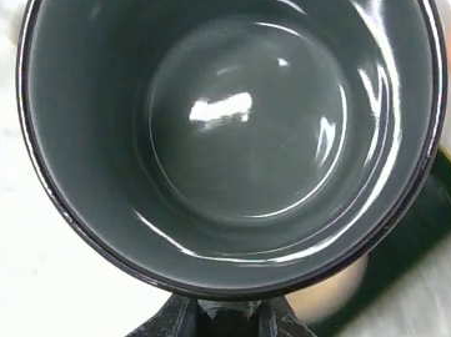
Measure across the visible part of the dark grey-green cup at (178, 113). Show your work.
Real size ≈ 9.0 cm
Edge pixels: (20, 113), (442, 113)
Size in the image = 442 - 20 = 422 px
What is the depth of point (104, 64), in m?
0.122
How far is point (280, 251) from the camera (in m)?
0.118
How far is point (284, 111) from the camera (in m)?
0.135
